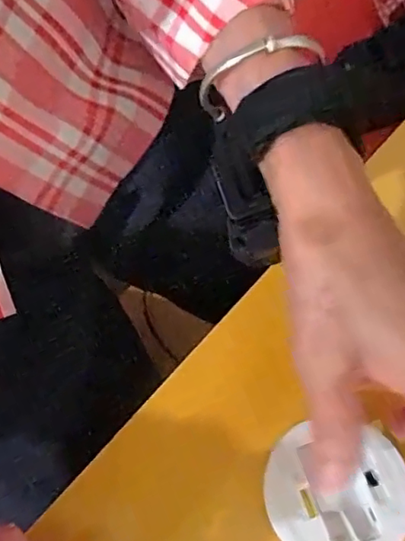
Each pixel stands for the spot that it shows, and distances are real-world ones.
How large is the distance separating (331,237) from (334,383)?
57 millimetres

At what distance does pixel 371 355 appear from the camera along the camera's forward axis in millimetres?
211

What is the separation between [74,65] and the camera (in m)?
0.30

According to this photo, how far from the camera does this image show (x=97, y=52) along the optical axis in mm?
308

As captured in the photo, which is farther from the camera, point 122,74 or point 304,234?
point 122,74

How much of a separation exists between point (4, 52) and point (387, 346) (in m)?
0.21

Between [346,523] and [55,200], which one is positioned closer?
[346,523]

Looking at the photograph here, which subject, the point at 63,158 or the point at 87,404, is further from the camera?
the point at 87,404

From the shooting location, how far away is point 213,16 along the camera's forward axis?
0.24 metres

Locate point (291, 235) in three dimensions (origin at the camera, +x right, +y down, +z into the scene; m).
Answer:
(0.034, -0.013, 0.218)

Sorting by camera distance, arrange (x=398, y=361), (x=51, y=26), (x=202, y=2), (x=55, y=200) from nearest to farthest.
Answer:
(x=398, y=361), (x=202, y=2), (x=51, y=26), (x=55, y=200)

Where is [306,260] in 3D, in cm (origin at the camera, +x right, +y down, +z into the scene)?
(3.8, -0.4, 21.1)

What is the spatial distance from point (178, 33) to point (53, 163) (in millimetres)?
91

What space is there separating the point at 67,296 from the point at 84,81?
0.12 meters

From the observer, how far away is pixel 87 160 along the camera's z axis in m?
0.31

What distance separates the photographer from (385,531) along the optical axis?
10.10 inches

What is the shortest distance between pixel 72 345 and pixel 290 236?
17.3cm

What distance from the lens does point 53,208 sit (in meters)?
0.31

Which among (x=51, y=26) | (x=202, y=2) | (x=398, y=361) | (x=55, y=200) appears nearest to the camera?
(x=398, y=361)

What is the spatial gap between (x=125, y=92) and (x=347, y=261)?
17.6 centimetres

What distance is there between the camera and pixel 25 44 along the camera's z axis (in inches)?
10.54

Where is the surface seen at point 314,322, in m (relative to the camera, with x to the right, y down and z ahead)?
(0.042, 0.020, 0.212)

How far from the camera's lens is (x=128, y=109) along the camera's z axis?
12.51 inches
